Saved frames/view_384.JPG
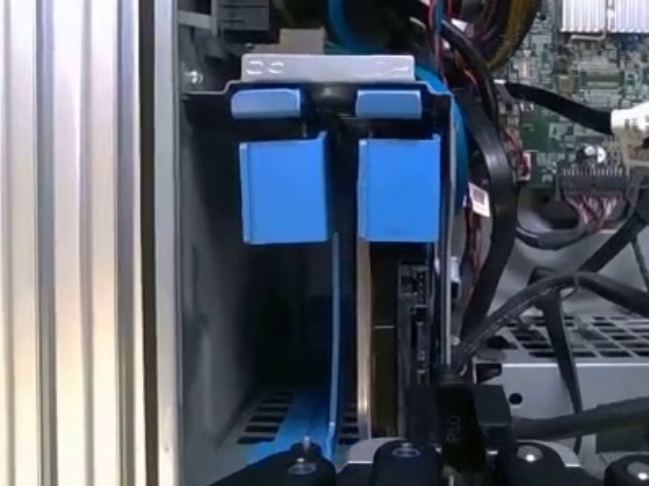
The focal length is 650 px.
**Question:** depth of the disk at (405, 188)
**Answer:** It's 163 mm away.

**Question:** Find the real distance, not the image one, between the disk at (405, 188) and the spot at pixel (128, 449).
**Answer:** Around 246 mm.

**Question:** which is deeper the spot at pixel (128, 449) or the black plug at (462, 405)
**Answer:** The spot at pixel (128, 449), by depth.

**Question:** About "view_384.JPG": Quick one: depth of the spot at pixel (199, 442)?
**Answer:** It's 192 mm away.

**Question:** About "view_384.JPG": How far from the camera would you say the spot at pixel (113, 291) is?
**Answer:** Roughly 337 mm from the viewpoint.

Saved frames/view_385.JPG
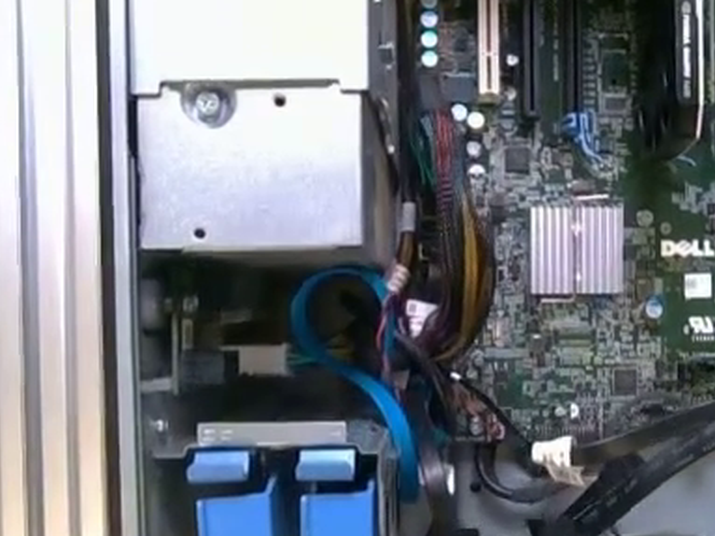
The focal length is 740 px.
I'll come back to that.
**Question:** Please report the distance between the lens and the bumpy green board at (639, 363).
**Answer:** Roughly 337 mm.

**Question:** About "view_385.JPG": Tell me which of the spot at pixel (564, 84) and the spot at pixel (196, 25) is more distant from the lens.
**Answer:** The spot at pixel (564, 84) sits farther back.

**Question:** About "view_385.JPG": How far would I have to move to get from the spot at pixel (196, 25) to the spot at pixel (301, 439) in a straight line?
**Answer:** Estimated: 119 mm.

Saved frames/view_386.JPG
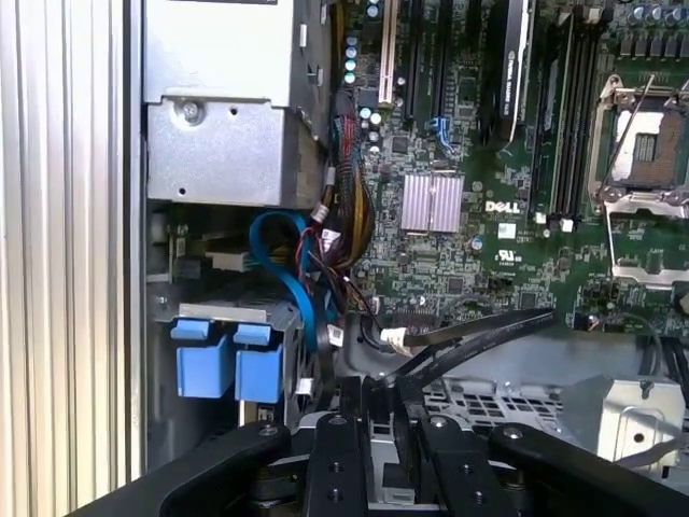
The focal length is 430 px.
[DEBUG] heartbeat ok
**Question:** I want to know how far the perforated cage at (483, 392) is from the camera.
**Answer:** I'd say 355 mm.

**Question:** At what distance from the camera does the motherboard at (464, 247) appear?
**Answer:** It's roughly 331 mm from the lens.

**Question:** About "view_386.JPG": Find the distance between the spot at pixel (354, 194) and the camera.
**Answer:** That's 255 mm.

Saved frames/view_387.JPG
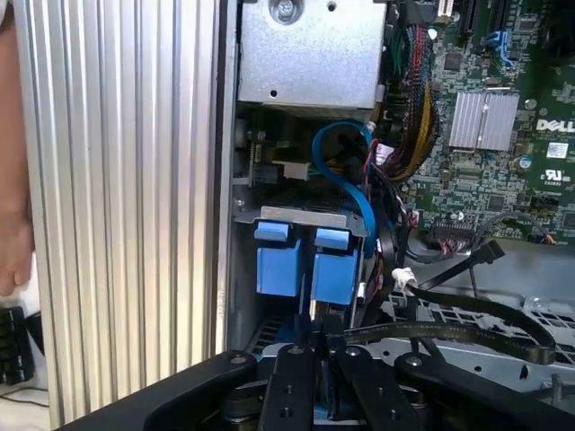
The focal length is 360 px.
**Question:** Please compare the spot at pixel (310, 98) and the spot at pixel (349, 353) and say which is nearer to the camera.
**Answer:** That would be the spot at pixel (349, 353).

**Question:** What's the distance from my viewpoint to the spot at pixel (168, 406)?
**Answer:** About 85 mm.

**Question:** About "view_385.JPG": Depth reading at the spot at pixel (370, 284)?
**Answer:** It's roughly 265 mm from the lens.

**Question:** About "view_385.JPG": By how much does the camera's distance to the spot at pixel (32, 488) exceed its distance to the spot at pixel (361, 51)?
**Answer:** Roughly 176 mm farther from the camera.

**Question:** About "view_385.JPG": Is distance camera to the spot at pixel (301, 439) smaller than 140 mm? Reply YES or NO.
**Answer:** NO

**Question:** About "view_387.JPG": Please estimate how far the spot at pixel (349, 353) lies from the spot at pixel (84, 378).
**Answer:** The distance is about 456 mm.

